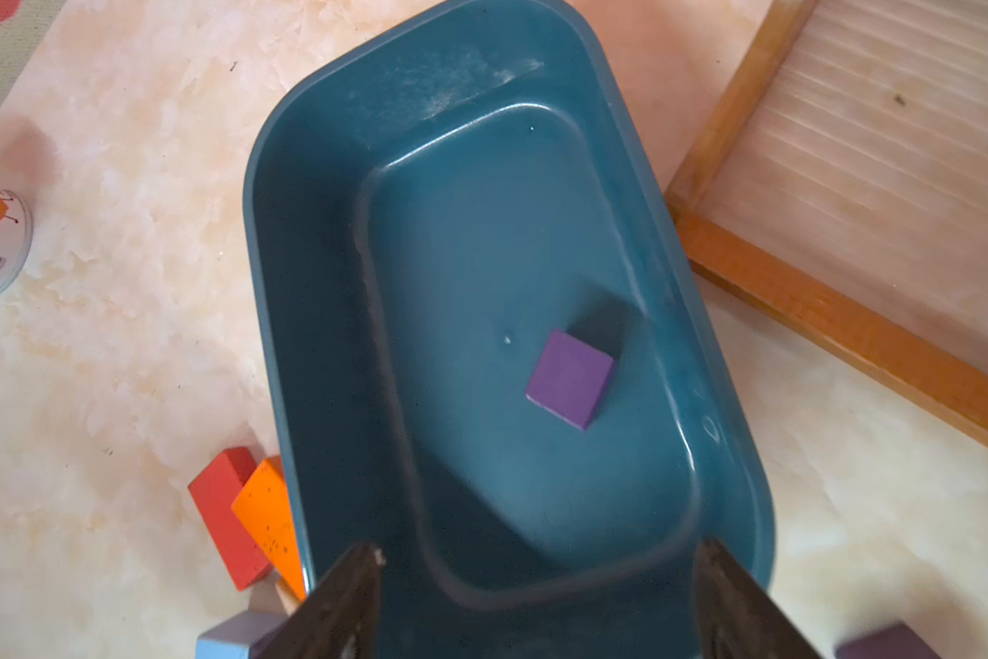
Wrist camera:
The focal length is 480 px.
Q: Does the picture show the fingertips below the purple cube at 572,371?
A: Yes.
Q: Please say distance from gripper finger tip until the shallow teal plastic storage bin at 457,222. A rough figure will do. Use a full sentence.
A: Measured at the fingertips, my distance to the shallow teal plastic storage bin is 18 centimetres.
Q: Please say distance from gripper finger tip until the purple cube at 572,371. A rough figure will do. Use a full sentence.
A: Measured at the fingertips, my distance to the purple cube at 572,371 is 10 centimetres.
